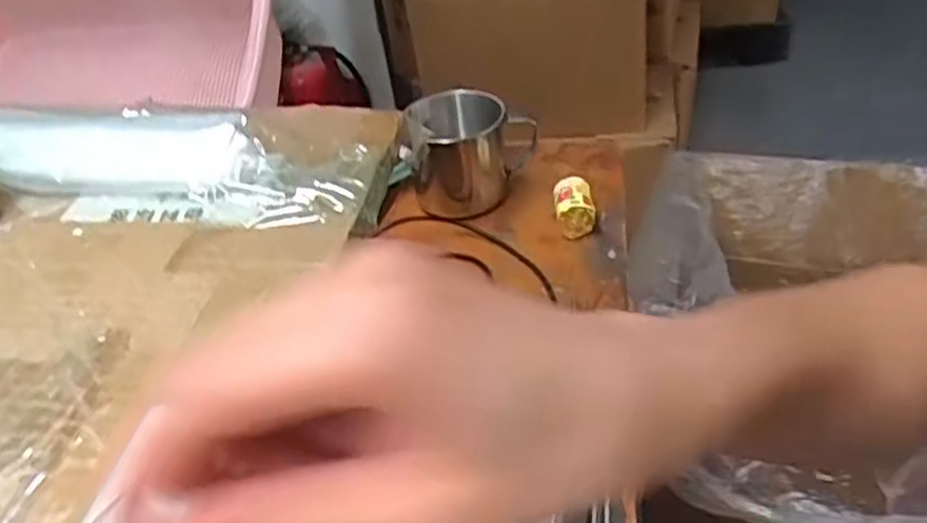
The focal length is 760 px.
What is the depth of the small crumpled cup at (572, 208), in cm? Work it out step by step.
Edge pixels: (574, 175), (574, 239)
Actual size ≈ 4.3 cm
Apparent size = 239 - 175 = 64 px
Depth = focal length · actual size / apparent size = 760 · 4.3 / 64 = 51.1 cm
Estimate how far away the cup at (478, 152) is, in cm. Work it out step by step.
Edge pixels: (410, 121), (536, 121)
Actual size ≈ 9.2 cm
Apparent size = 536 - 410 = 126 px
Depth = focal length · actual size / apparent size = 760 · 9.2 / 126 = 55.5 cm
